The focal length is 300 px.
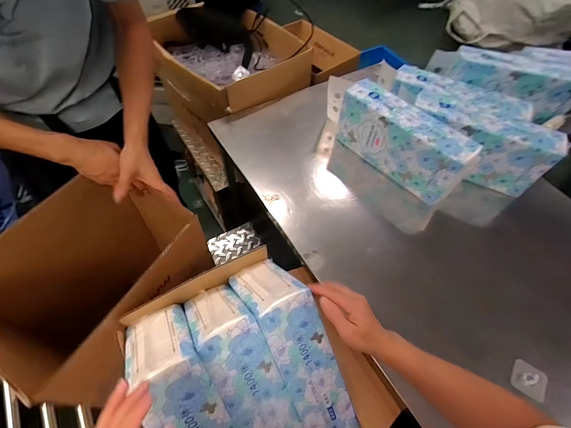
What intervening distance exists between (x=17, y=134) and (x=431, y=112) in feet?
2.804

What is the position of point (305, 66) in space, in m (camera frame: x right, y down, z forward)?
(0.069, -0.503, 1.029)

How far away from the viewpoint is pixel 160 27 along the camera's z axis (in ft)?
3.651

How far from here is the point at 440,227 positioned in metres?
0.977

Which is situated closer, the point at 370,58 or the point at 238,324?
the point at 238,324

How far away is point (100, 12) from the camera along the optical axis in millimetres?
600

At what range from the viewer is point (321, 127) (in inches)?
37.61

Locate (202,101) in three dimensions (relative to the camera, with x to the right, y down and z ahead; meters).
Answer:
(-0.285, -0.385, 1.032)

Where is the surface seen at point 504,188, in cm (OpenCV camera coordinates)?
(57.9, -6.7, 79.8)

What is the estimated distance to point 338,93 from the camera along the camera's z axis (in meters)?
0.826

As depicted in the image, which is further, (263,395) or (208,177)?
(208,177)

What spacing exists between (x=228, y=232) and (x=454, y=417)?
0.830 meters

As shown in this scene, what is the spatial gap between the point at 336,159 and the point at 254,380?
2.199ft

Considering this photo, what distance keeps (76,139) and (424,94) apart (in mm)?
783

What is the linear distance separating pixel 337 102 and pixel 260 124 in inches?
10.41

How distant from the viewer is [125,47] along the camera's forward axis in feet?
1.910

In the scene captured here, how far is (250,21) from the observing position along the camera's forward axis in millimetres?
1139

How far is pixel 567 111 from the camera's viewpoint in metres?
0.768

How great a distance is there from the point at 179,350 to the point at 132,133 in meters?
0.412

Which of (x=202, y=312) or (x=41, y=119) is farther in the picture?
(x=41, y=119)

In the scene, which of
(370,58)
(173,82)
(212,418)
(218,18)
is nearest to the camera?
(212,418)

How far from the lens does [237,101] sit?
3.396 ft

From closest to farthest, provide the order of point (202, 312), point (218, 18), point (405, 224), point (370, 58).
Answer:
1. point (202, 312)
2. point (405, 224)
3. point (218, 18)
4. point (370, 58)
